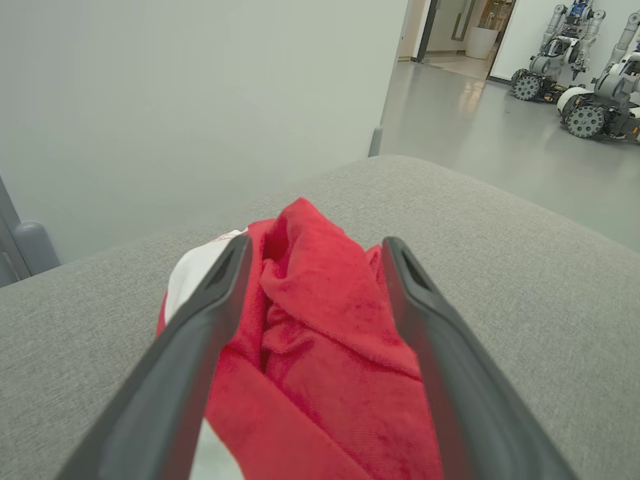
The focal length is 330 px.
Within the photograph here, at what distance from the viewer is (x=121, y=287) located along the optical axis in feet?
0.793

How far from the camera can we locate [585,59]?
2.849 meters

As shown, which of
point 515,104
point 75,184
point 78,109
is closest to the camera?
point 78,109

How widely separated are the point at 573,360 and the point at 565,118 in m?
3.024

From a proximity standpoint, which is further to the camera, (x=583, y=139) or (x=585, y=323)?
(x=583, y=139)

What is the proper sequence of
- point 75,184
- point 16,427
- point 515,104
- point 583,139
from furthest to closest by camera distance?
point 515,104 > point 583,139 > point 75,184 > point 16,427

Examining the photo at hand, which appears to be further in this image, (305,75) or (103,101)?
(305,75)

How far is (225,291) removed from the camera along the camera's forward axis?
0.080m

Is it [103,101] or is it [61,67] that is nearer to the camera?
[61,67]

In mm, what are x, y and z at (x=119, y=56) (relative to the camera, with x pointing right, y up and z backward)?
(-297, 273, -452)

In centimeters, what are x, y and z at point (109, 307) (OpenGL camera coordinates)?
(-14.9, -4.8, -22.4)

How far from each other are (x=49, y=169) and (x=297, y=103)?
1.664 ft

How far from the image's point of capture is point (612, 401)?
22.4 centimetres

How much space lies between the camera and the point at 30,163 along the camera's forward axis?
1.435ft

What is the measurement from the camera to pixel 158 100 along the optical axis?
1.724 feet

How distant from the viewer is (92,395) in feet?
0.569

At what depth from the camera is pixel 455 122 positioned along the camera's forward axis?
2.536m

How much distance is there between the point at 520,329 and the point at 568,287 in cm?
10.0

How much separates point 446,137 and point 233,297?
2457mm

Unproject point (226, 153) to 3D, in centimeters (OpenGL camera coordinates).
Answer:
(-19.8, 18.4, -67.7)

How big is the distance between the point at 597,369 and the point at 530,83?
3.545 m

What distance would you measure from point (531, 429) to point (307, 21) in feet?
2.560

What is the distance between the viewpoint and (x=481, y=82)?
3651 millimetres
